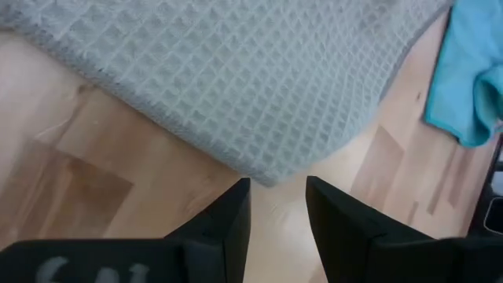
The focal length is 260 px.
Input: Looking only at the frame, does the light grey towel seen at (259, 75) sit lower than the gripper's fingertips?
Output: No.
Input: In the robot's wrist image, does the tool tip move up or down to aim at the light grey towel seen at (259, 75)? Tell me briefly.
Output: Should be up.
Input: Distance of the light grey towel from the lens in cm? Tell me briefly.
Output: Around 13.4 centimeters.
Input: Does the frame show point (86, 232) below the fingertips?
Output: Yes.
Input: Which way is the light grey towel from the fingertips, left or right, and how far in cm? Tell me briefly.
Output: 0.7 centimeters to the left, approximately.
